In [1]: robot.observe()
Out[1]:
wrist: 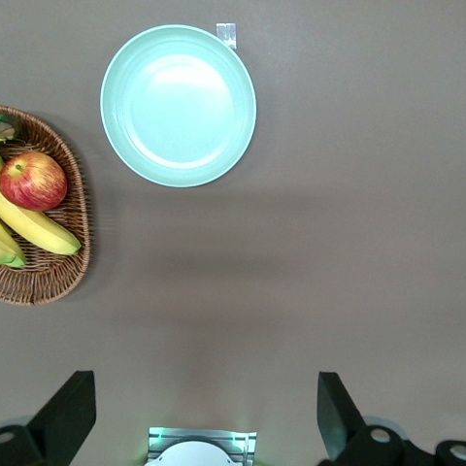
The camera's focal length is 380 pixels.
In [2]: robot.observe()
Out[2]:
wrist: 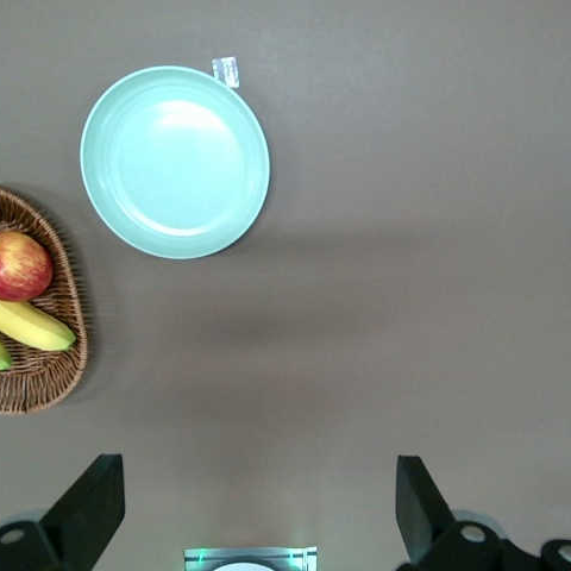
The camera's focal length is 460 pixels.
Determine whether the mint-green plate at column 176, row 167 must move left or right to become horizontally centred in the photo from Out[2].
right
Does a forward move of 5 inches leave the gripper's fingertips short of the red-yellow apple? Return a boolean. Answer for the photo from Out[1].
true
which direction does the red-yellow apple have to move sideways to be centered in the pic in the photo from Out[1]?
right
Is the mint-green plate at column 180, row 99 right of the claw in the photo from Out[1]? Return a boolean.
false
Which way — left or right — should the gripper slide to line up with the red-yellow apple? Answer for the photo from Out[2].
left
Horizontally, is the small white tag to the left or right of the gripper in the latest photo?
left
